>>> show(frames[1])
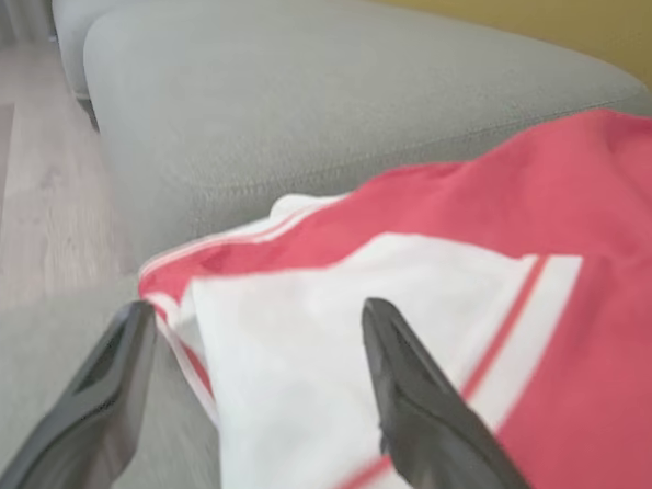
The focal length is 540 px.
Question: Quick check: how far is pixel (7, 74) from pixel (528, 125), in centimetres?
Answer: Roughly 246.3 cm

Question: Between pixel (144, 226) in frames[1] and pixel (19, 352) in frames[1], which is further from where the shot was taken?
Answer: Pixel (144, 226) in frames[1]

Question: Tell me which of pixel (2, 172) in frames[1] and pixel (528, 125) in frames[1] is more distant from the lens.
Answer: Pixel (2, 172) in frames[1]

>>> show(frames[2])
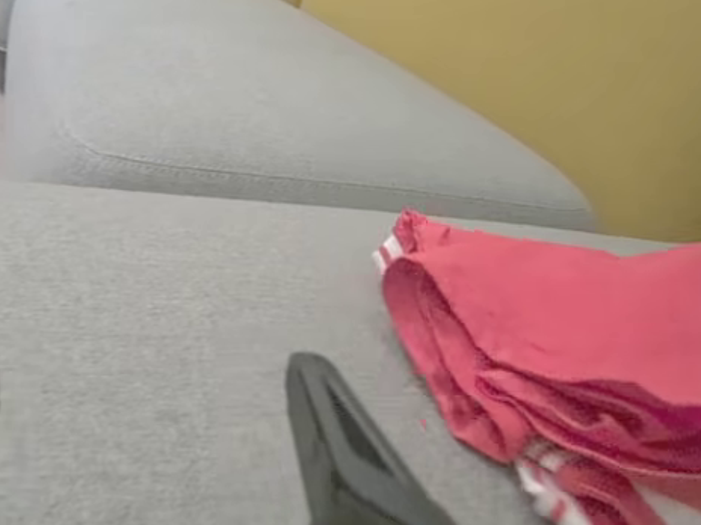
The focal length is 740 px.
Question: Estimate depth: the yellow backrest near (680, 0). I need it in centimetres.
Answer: Roughly 82.4 cm

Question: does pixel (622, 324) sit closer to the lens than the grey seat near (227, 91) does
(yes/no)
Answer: Yes

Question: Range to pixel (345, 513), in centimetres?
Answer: Roughly 8.3 cm

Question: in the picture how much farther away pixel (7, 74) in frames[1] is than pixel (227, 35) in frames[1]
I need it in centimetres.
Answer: Roughly 150.4 cm

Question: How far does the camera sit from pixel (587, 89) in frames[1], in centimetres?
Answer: Roughly 57.0 cm

